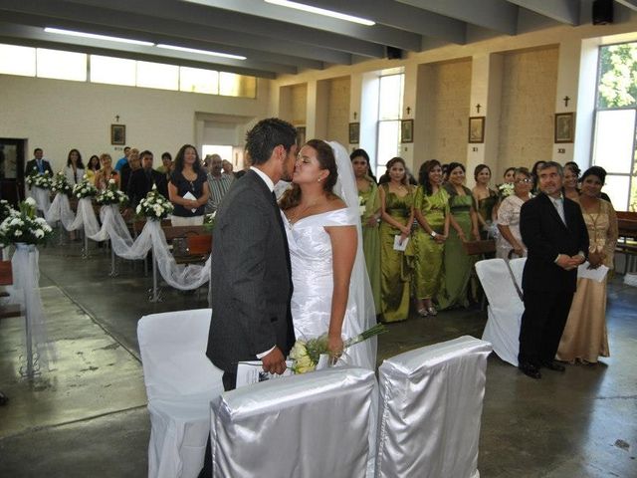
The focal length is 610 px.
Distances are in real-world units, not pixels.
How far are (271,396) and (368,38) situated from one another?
43.1 ft

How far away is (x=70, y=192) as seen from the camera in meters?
11.8

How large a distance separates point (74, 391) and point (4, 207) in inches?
93.3

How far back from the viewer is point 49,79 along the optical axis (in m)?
17.1

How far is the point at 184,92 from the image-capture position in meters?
19.2

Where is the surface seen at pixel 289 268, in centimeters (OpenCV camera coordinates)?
(-12, 12, 248)

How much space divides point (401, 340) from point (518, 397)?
1565 mm

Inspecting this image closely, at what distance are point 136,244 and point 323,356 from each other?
5.35 m

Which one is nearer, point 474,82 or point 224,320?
point 224,320

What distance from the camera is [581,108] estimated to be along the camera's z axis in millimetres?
11711

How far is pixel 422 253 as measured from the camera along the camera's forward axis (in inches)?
265

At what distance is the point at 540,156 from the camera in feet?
42.8

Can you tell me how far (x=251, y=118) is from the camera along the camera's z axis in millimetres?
20672

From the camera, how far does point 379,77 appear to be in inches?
667

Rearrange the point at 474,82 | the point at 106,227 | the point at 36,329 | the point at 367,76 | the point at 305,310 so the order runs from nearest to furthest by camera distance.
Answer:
1. the point at 305,310
2. the point at 36,329
3. the point at 106,227
4. the point at 474,82
5. the point at 367,76

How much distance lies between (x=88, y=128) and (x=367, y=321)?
54.2 ft

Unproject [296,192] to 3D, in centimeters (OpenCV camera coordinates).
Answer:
(-11, -23, 308)

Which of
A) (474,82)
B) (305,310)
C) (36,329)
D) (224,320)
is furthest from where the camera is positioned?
(474,82)

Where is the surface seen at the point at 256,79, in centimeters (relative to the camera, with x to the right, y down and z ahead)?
(-211, -541, 2062)

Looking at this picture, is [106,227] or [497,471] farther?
[106,227]

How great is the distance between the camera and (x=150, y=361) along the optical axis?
9.25 feet

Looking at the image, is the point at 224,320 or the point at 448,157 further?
the point at 448,157

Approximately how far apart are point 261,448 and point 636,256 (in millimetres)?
10058
